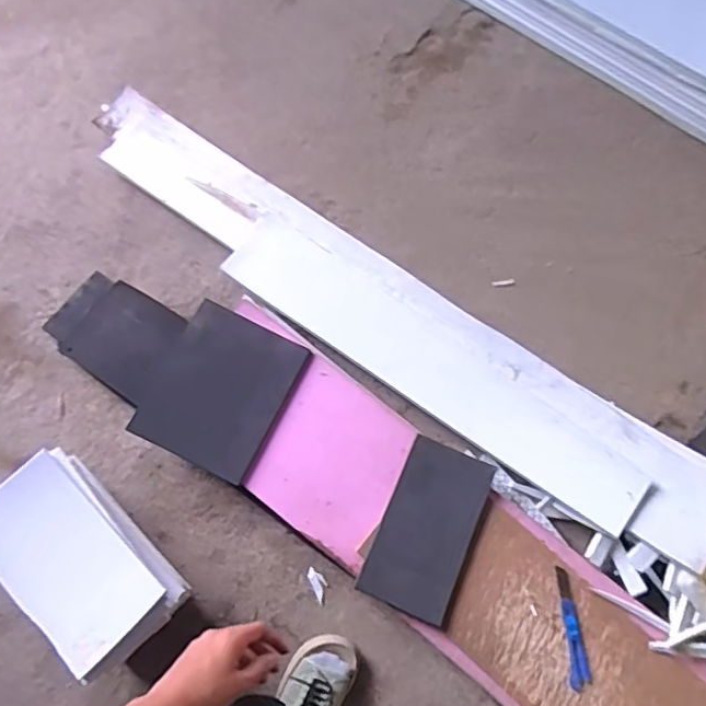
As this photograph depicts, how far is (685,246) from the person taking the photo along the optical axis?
4.267ft

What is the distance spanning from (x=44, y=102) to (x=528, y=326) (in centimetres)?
116.5

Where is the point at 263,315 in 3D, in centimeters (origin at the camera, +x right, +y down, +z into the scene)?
(-16.7, -6.9, 116.4)

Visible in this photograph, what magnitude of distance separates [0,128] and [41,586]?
3.316 feet

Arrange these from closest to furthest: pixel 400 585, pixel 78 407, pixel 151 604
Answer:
pixel 151 604
pixel 400 585
pixel 78 407

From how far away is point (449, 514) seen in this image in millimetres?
1047

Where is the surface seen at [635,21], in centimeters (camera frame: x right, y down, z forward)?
(62.2, -73.0, 138.2)

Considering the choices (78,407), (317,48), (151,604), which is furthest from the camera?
(317,48)

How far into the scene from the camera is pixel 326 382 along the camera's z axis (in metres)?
1.14

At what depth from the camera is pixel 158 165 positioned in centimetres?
129.3

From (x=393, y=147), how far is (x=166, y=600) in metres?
1.01

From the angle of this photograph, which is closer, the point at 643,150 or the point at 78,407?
the point at 78,407

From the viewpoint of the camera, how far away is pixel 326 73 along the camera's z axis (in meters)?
1.43

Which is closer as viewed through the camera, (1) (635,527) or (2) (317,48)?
(1) (635,527)

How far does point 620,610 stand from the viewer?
3.348ft

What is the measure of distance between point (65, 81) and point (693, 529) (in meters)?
1.56

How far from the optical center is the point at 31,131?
134.8 centimetres

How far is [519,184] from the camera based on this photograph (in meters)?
1.33

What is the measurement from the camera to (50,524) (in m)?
0.91

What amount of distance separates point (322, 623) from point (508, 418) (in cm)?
49.9

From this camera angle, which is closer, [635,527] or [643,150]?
[635,527]

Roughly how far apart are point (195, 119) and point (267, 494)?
2.759 feet

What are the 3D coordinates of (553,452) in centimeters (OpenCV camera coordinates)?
(36.6, 18.2, 113.5)
